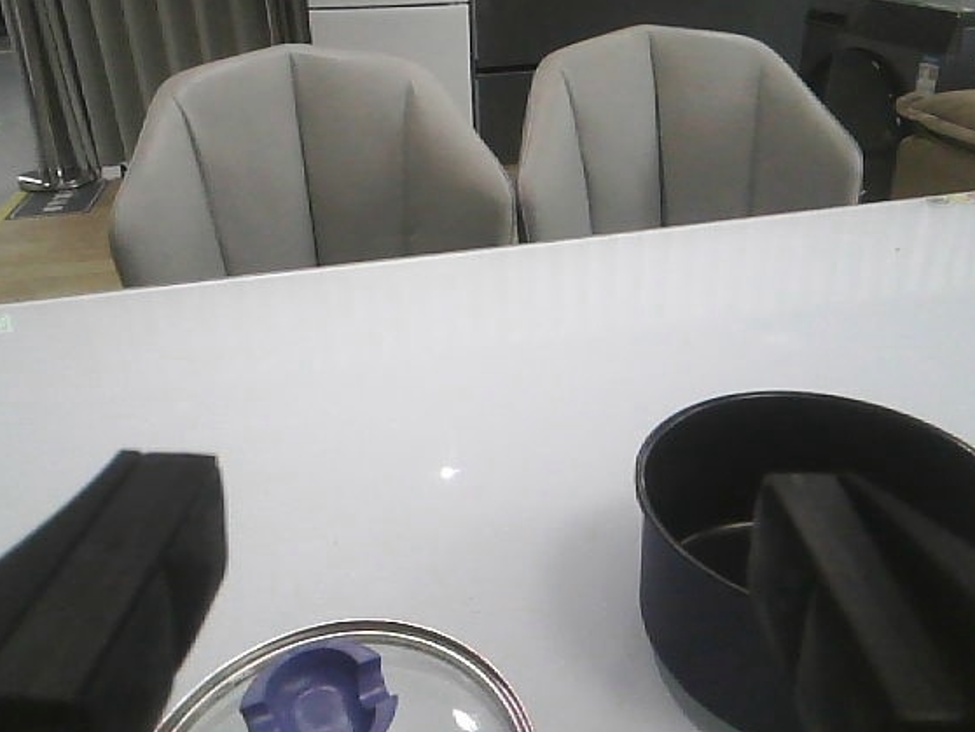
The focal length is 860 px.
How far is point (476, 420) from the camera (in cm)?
61.9
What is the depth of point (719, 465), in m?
0.48
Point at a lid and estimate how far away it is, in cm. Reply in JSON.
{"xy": [360, 699], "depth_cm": 34.6}
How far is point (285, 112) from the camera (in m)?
1.11
